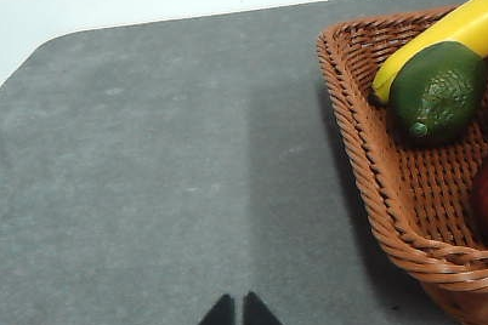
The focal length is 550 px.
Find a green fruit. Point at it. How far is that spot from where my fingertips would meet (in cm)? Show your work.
Where the fingertips would meet: at (244, 310), depth: about 12.3 cm
Green fruit: at (437, 91), depth: about 33.1 cm
Ahead = object depth - fingertip depth = 33.1 - 12.3 = 20.8 cm
Right of the fingertips: about 11.7 cm
Down from the fingertips: about -8.1 cm
Total distance = sqrt(ahead^2 + right^2 + down^2) = sqrt(20.8^2 + 11.7^2 + (-8.1)^2) = 25.2 cm
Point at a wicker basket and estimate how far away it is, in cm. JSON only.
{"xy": [415, 189], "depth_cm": 32.6}
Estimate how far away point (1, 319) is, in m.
0.29
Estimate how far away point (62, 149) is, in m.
0.45
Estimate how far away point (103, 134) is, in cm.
46.1
